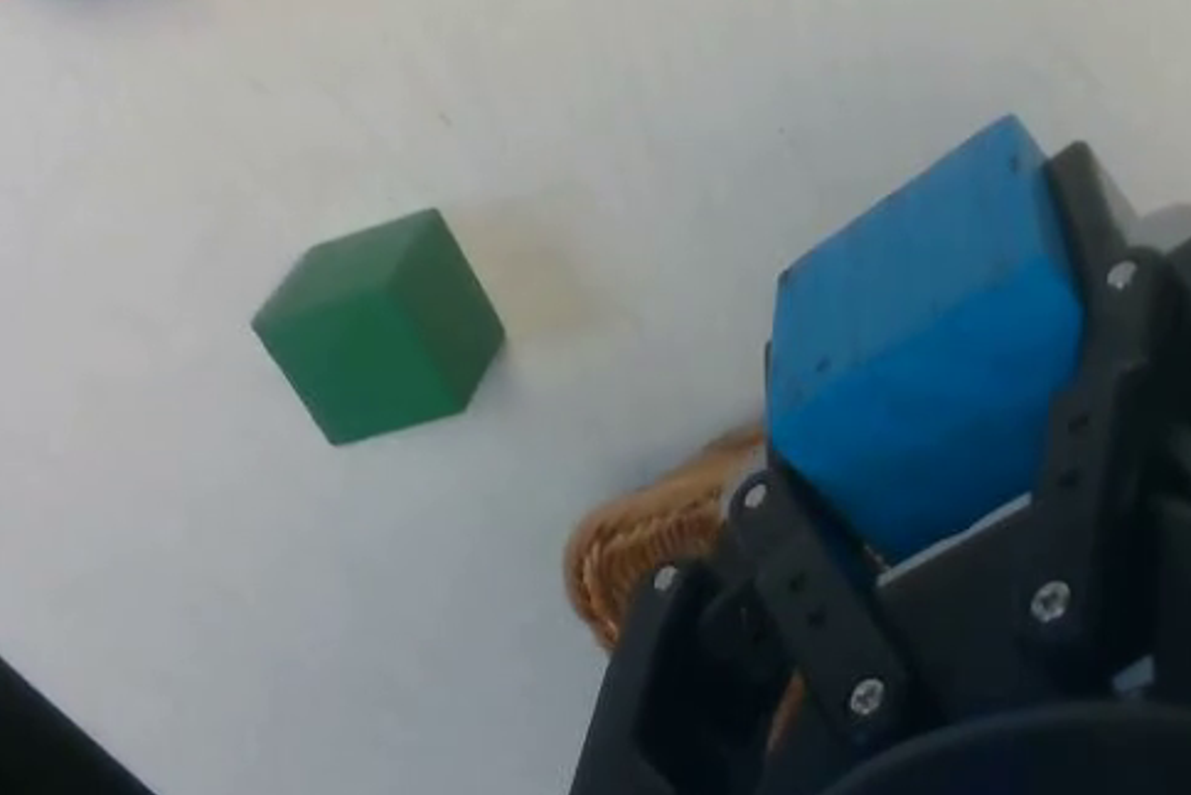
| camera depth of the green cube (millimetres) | 447 |
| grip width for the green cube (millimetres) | 69 |
